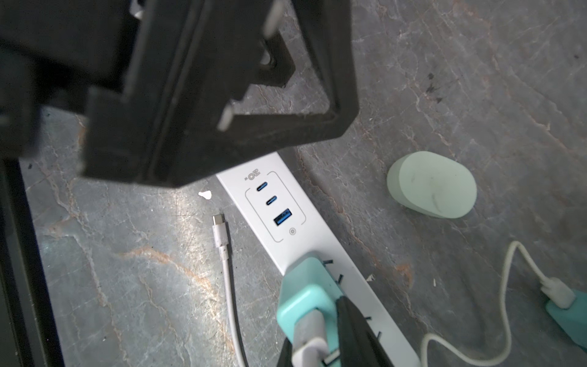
Is the gripper positioned left of the pale green oval headset case at pixel (x=431, y=184)?
Yes
When the pale green oval headset case at pixel (x=431, y=184) is moved to the loose USB-C plug at pixel (x=219, y=222), does it go right or left in the photo?
left
Which is it in the photo: is the pale green oval headset case at pixel (x=431, y=184) to the left or to the right of the white power strip at pixel (x=285, y=206)?
right
